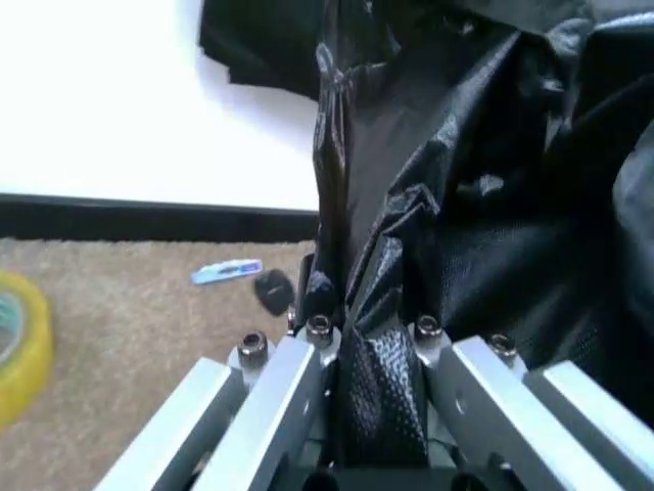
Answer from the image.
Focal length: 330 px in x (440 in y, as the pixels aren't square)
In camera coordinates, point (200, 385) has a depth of 7.9 cm.
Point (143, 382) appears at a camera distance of 36.5 cm.
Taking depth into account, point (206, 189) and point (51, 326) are 21.2 cm apart.
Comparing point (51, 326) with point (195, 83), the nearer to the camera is point (51, 326).
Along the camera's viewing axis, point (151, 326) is 40.4 cm out.
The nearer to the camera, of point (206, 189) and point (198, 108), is point (198, 108).
